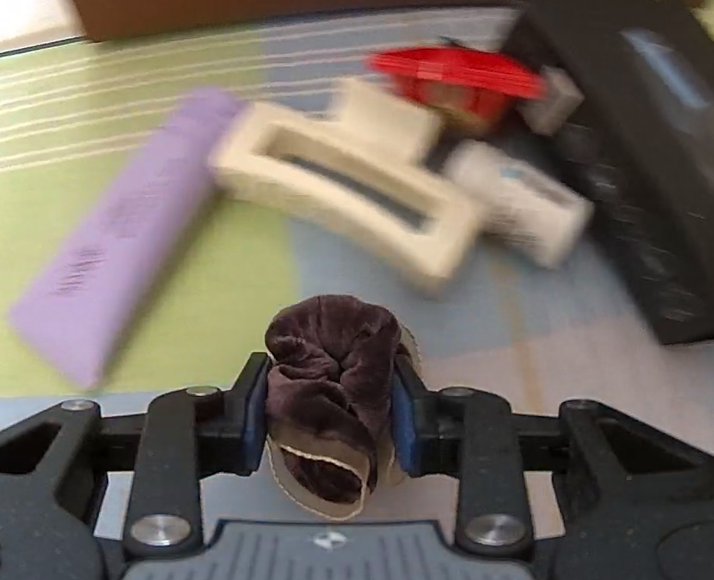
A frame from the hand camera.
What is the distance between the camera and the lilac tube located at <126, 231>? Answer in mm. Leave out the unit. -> 177
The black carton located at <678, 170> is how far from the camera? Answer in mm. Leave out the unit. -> 157
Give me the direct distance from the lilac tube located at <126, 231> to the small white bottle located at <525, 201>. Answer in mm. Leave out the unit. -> 132
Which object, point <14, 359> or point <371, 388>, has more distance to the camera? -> point <14, 359>
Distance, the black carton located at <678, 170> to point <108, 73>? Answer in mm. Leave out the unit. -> 233
